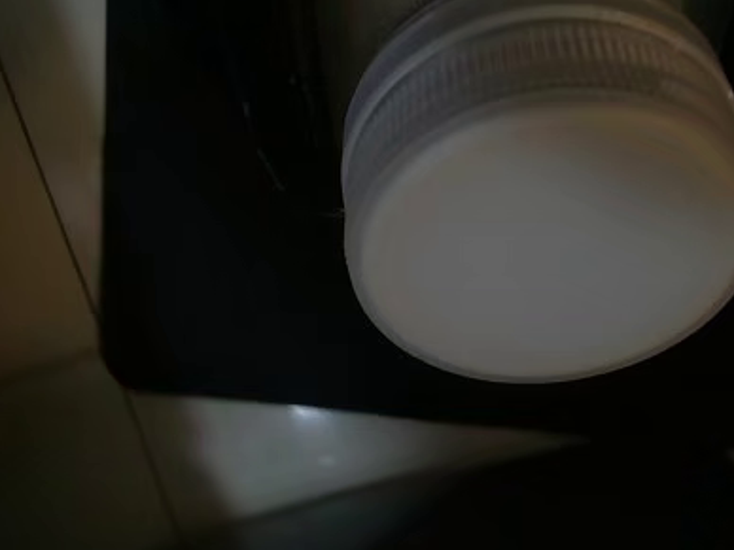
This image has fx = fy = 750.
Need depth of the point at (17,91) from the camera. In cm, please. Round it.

About 69 cm.

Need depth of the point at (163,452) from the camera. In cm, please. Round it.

About 72 cm.

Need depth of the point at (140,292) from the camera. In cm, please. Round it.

About 69 cm.

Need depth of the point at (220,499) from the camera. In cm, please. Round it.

About 71 cm.

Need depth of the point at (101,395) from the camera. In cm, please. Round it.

About 72 cm.

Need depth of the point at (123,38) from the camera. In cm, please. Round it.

About 67 cm.

